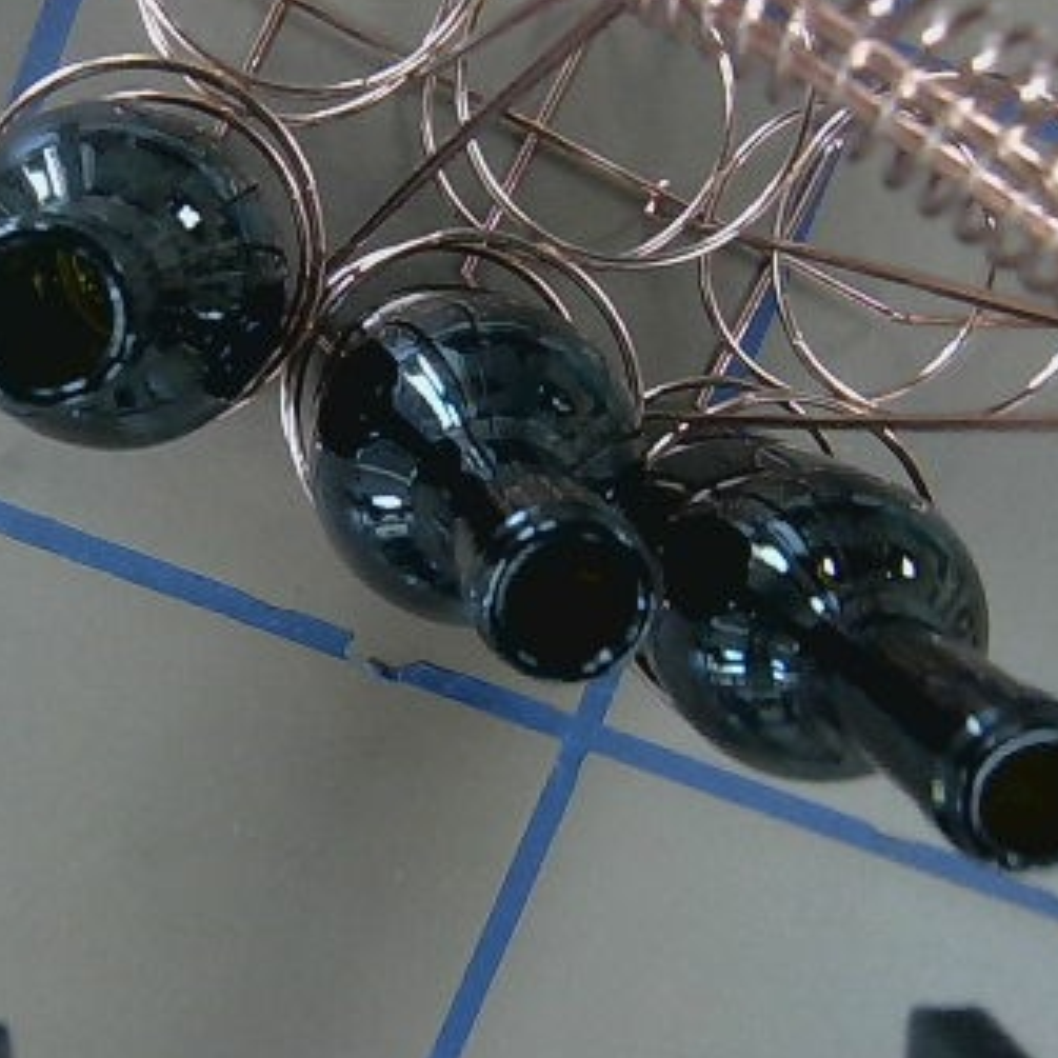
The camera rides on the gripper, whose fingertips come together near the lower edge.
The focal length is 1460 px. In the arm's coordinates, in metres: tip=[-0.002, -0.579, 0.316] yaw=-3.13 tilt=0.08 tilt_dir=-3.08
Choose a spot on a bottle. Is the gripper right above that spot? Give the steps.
Bottle: pixel (816, 642)
Where the gripper would land: (308, 604)
Offset right in the picture ≈ 0.093 m
Offset up in the picture ≈ 0.019 m, after correcting for the viewing angle (in raw pixels, the point is below the landing spot)
Picture right, in the arm's axes = (cos(yaw), sin(yaw)) = (cos(-3.13), sin(-3.13)) = (-1.000, -0.012)
Picture up, in the arm's axes = (-sin(yaw), cos(yaw)) = (0.012, -1.000)
Move = offset right * picture right + offset up * picture up = 0.093 * (-1.000, -0.012) + 0.019 * (0.012, -1.000) = (-0.093, -0.020) m
Goal = tip + move = (-0.002, -0.579) + (-0.093, -0.020) = (-0.095, -0.599) m
Distance to move = sqrt((-0.093)^2 + (-0.020)^2) = 0.095 m
Lined up (within 0.02 m)? 0.095 >= 0.02, so no
